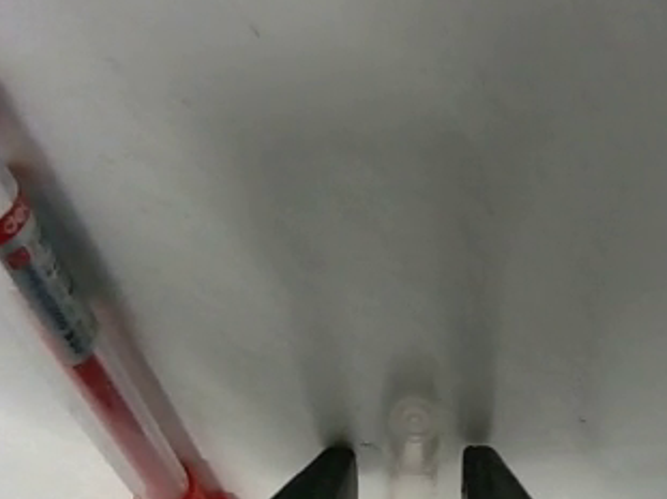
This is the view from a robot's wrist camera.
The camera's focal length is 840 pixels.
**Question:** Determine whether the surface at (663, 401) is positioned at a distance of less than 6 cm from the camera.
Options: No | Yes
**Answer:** No

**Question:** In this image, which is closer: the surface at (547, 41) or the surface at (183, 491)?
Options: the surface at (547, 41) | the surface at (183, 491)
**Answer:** the surface at (547, 41)

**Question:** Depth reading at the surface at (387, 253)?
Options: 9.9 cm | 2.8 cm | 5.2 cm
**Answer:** 9.9 cm

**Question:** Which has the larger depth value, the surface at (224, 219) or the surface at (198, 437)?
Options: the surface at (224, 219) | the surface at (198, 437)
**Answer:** the surface at (198, 437)

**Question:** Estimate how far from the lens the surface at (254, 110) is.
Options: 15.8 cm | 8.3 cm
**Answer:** 8.3 cm

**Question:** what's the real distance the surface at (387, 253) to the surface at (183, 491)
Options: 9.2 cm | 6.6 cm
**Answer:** 6.6 cm

